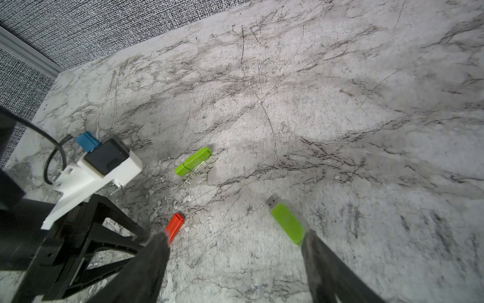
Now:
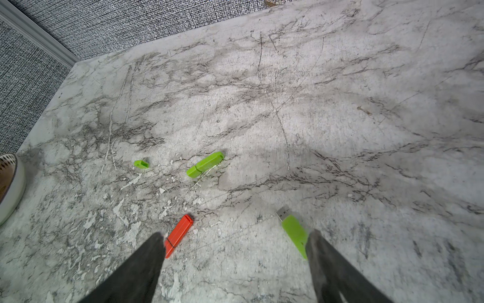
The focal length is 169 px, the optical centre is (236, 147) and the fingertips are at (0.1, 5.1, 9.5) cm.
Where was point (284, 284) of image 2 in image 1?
[277, 272]
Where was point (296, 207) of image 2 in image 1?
[285, 194]
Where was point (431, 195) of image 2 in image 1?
[415, 169]
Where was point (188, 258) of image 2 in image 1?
[180, 257]
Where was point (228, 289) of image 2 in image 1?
[222, 283]
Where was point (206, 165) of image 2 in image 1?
[194, 161]
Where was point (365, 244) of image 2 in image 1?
[354, 223]
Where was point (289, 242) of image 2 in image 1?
[280, 230]
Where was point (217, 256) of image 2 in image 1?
[210, 251]
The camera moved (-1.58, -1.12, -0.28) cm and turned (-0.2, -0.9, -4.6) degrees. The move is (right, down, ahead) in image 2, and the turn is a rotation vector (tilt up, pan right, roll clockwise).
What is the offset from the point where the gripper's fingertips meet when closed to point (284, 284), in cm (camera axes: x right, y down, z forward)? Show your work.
Match in image 1: (277, 272)
Lens distortion: small
Corrected for the turn = (277, 272) rotated by (0.2, 0.9, 4.6) degrees = (270, 275)
Disparity in x = 270 - 284 = -14 px
Pixels from centre = 270 - 236 = 34 px
Depth = (focal length * move right - pixels from centre * move ahead) / disparity = (169 * (-1.58) - 34 * (-0.28)) / (-14) = (-267.02 - (-9.52)) / (-14) = -257.5 / (-14) = 18.4 cm
Right of the camera ~ 5.3 cm
Down from the camera ~ 13.9 cm
Offset = (right, down, depth) - fingertips = (5.3, 13.9, 18.4) - (0.1, 5.1, 9.5) = (5.2, 8.8, 8.9) cm
Is that point where the fingertips would close? no
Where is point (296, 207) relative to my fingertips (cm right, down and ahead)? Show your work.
Match in image 1: (285, 194)
Lens distortion: small
Corrected for the turn = (285, 194) rotated by (0.2, 0.9, 4.6) degrees = (284, 197)
Disparity in x = 284 - 296 = -12 px
Pixels from centre = 284 - 236 = 48 px
Depth = (focal length * move right - pixels from centre * move ahead) / disparity = (169 * (-1.58) - 48 * (-0.28)) / (-12) = (-267.02 - (-13.44)) / (-12) = -253.58 / (-12) = 21.1 cm
Right of the camera ~ 7.5 cm
Down from the camera ~ 7.0 cm
Offset = (right, down, depth) - fingertips = (7.5, 7.0, 21.1) - (0.1, 5.1, 9.5) = (7.4, 1.9, 11.6) cm
Is that point where the fingertips would close? no
